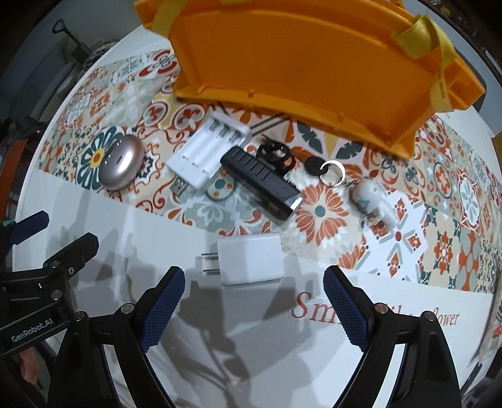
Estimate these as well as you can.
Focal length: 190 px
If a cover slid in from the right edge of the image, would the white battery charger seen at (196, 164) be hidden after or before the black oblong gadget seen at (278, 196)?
after
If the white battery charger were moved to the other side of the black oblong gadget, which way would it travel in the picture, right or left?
right
